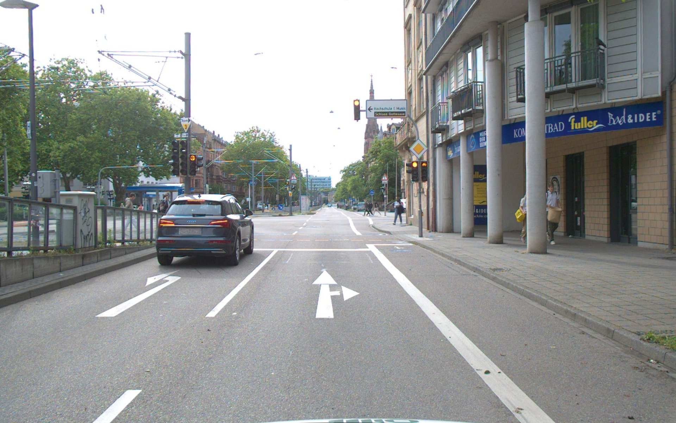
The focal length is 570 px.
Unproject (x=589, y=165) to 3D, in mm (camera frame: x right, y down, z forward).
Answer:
(8558, -1426, 19792)

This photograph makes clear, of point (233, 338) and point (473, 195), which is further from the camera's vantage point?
point (473, 195)

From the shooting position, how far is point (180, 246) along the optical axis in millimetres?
12727

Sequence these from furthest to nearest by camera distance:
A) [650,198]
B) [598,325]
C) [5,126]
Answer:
[5,126] > [650,198] > [598,325]

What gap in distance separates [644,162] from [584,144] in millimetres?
3830

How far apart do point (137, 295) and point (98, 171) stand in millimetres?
75427

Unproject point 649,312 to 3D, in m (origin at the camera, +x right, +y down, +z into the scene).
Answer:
(3.90, 1.27, 7.25)

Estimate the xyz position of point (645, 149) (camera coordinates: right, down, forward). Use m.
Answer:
(8.64, -1.60, 16.28)

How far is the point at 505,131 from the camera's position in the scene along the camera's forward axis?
62.8ft

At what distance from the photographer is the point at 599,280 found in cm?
992

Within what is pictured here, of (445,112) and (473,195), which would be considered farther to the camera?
(445,112)

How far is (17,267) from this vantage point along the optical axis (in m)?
9.22

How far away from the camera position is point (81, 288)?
32.8 ft

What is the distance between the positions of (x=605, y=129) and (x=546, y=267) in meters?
6.18

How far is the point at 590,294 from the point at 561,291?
46 centimetres

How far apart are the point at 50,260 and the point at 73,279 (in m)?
0.57

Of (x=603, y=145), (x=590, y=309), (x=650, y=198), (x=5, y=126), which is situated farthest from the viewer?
(x=5, y=126)

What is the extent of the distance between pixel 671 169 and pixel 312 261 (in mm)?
9683

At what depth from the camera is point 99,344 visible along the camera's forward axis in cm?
613

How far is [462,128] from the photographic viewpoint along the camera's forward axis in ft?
71.8

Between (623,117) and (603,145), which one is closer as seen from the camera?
(623,117)

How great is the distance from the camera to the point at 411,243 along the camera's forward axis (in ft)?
66.0

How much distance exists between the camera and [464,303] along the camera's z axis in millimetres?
8648
